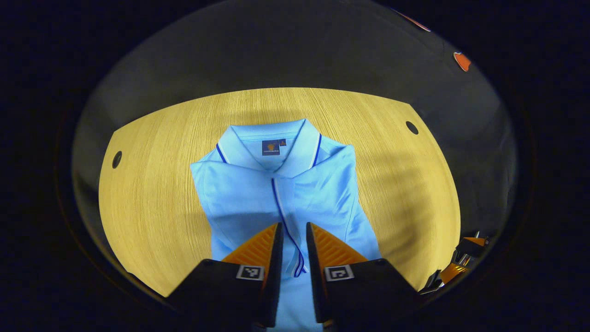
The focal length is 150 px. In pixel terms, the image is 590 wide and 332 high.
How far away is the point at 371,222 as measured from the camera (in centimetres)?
20.3

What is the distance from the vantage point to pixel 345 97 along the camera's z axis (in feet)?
1.094

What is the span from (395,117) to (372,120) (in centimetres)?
11.5

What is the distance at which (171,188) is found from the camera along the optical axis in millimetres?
187

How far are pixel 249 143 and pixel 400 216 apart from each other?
314 mm

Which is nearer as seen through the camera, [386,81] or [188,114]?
[188,114]

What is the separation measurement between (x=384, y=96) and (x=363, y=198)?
0.408 meters

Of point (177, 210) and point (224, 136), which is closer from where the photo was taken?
point (177, 210)

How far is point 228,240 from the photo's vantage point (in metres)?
0.166

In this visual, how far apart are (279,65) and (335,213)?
337 mm

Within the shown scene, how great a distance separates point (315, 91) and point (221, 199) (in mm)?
342

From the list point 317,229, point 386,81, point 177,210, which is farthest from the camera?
point 386,81

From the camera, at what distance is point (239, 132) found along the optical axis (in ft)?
0.793

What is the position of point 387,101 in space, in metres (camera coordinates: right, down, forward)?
(0.311, -0.258, 0.373)

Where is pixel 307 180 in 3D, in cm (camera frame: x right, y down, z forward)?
(1.7, 1.8, 20.2)

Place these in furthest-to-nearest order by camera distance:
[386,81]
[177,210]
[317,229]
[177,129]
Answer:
1. [386,81]
2. [177,129]
3. [177,210]
4. [317,229]

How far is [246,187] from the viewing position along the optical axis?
20.0 centimetres

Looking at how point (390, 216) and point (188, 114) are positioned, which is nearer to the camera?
point (390, 216)

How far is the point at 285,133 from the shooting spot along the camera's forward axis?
24.2cm

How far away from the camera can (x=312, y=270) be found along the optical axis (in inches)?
3.00

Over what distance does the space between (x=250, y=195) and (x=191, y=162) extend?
135 mm

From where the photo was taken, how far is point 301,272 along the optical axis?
15.0cm

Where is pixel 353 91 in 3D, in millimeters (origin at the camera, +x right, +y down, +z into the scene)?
(173, -257, 354)
